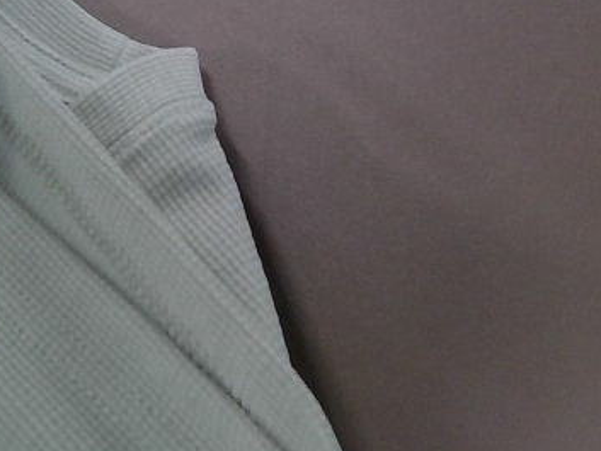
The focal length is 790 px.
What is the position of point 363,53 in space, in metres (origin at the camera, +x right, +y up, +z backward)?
(0.017, 0.046, -0.210)

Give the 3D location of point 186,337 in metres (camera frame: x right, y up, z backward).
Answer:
(-0.028, -0.027, -0.191)

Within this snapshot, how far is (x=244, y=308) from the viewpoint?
0.188 meters

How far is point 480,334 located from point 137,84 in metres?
0.112

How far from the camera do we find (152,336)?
0.193 m

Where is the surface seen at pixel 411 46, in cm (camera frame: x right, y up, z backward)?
(2.9, 4.7, -20.8)

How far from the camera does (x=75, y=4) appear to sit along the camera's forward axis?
0.216 meters

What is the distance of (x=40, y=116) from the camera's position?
0.202 metres

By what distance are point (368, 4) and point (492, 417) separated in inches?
4.42

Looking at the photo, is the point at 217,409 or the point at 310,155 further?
the point at 310,155

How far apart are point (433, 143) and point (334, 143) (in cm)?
2.6

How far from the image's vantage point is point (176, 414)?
187 mm

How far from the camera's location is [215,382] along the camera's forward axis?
0.189 meters

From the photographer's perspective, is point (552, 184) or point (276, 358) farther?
point (552, 184)

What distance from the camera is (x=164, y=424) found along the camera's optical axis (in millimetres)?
187

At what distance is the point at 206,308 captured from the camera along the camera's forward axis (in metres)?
0.189

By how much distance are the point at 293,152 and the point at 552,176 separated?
0.218ft

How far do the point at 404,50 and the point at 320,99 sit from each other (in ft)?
0.083

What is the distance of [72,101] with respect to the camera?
209 mm

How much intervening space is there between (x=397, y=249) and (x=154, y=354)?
0.068m
